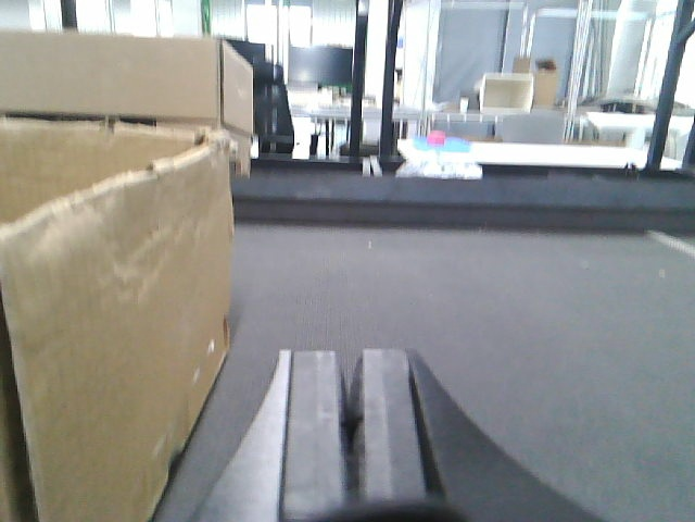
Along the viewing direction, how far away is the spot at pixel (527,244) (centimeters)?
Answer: approximately 88.4 cm
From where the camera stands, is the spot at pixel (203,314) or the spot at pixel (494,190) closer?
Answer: the spot at pixel (203,314)
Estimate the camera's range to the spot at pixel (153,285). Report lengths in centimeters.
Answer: approximately 28.8 cm
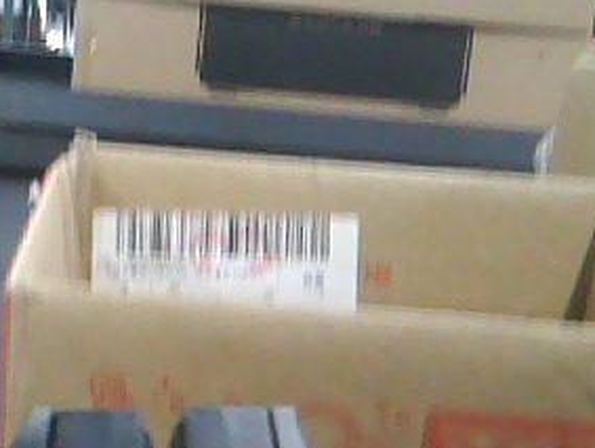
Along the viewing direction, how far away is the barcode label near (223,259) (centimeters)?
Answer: approximately 38.7 cm
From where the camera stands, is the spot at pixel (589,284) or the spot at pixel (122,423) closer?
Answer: the spot at pixel (122,423)
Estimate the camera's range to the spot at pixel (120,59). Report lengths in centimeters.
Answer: approximately 95.0 cm
